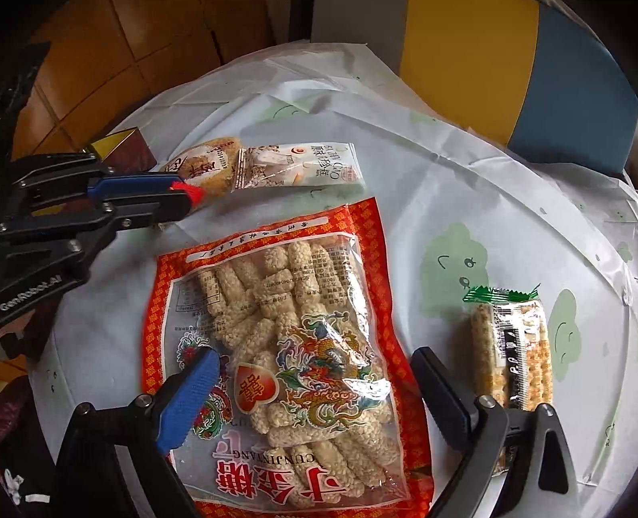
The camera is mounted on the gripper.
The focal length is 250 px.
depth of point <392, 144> 229 millimeters
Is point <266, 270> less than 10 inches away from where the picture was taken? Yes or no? yes
